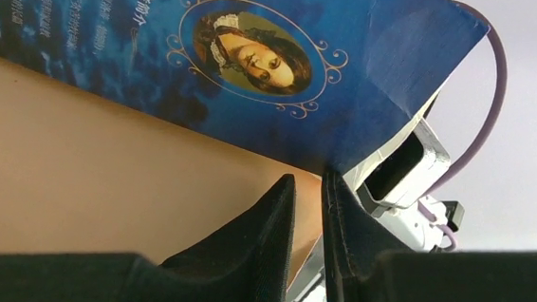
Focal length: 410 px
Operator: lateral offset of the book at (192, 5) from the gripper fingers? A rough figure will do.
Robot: Should be 3 centimetres left.
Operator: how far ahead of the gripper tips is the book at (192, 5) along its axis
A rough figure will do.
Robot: Approximately 2 centimetres.
